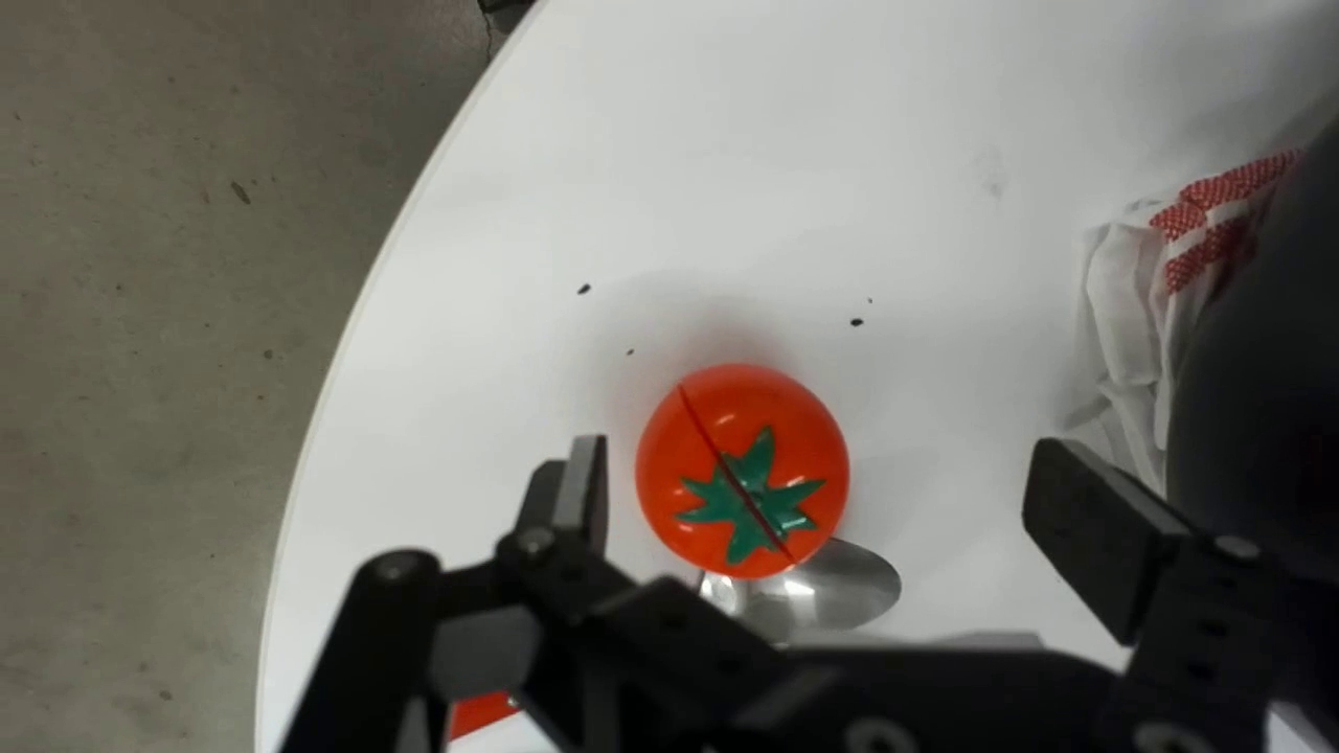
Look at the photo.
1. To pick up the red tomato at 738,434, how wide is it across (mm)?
55 mm
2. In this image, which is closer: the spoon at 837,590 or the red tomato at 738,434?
the red tomato
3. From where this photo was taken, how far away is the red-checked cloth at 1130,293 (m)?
0.220 m
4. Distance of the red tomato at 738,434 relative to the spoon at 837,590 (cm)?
7.0 cm
